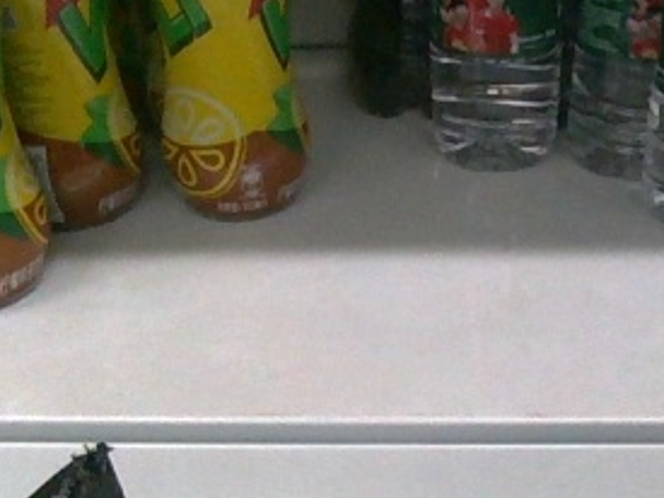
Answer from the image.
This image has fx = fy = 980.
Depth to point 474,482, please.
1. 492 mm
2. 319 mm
2
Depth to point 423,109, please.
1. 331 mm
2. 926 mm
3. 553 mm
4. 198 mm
3
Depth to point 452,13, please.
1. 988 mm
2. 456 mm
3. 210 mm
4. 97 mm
2
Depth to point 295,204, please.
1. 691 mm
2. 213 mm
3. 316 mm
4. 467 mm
4
